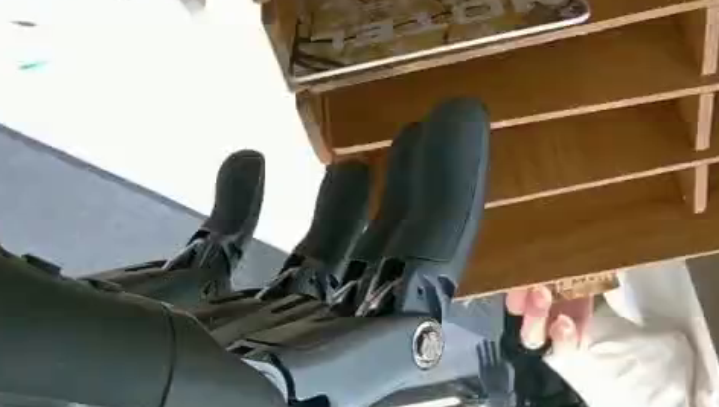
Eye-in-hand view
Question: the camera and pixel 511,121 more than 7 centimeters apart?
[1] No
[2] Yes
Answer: [2] Yes

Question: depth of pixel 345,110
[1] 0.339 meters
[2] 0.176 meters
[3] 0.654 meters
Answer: [2] 0.176 meters

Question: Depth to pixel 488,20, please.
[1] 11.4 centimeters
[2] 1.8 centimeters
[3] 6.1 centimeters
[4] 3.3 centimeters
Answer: [1] 11.4 centimeters

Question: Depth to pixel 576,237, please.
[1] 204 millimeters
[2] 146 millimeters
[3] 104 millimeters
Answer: [1] 204 millimeters

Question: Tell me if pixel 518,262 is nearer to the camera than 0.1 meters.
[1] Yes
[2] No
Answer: [2] No

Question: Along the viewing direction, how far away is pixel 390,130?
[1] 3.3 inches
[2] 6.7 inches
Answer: [2] 6.7 inches

